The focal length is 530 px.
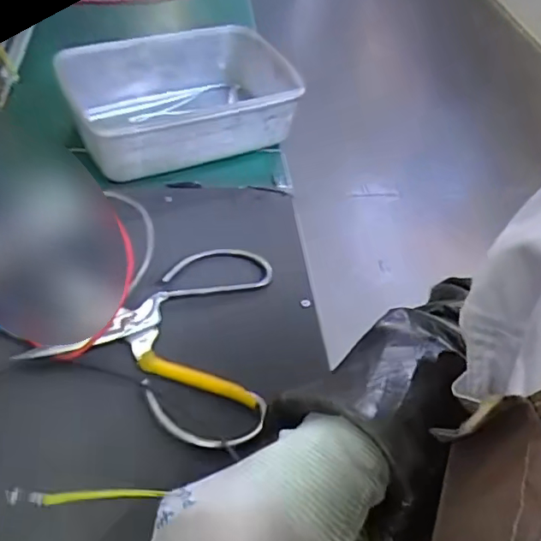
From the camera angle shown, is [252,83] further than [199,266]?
Yes

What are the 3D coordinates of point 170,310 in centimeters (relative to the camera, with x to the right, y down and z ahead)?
(-7.9, 3.1, 42.1)

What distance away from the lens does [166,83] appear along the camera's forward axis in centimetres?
60.3

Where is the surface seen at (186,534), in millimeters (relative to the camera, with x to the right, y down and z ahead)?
(-33, 103, 208)

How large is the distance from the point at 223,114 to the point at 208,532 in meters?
0.377

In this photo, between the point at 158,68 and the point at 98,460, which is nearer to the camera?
the point at 98,460

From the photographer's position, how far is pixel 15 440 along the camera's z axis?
0.348 metres

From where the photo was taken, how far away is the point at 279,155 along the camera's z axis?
0.573m

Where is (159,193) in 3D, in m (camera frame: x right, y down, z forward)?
(-0.105, -0.072, 0.503)

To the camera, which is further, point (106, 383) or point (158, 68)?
point (158, 68)

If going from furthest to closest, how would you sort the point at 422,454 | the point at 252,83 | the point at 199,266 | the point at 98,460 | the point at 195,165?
the point at 252,83 → the point at 195,165 → the point at 199,266 → the point at 98,460 → the point at 422,454

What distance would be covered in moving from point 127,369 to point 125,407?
0.029m

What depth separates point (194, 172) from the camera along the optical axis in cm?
53.2

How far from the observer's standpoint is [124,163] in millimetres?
495

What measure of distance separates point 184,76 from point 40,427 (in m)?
0.418

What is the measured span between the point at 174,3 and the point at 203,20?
0.073 metres

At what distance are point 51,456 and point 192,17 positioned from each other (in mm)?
691

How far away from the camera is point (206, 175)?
0.533 m

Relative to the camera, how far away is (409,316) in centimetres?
32.4

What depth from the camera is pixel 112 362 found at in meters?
0.377

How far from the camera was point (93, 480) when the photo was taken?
34.7 cm

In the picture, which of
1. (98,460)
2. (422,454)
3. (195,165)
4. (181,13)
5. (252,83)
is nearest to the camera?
(422,454)

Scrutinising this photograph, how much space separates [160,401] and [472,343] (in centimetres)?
20.7
